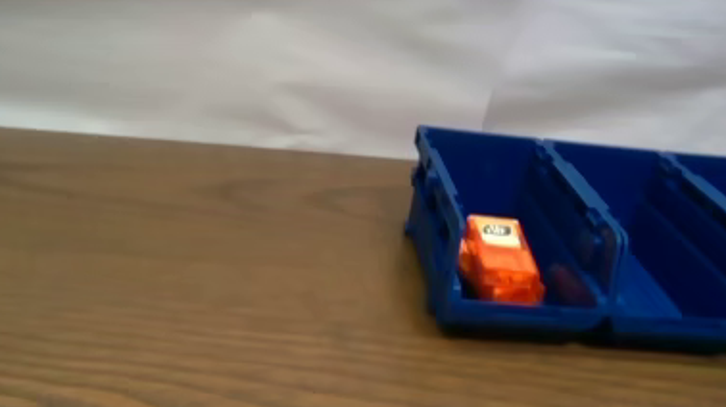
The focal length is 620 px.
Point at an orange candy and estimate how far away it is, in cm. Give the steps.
Pixel: (498, 267)
Opposite edges: (459, 255), (535, 263)
Size in pixels = sqrt((535 - 459)^2 + (263 - 255)^2) = 76 px
True size: about 4.7 cm
Distance from the camera = focal length * true size / size in pixels = 620 * 4.7 / 76 = 38.3 cm
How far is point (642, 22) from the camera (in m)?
0.553
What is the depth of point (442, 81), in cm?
58.1
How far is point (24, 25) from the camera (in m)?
0.562
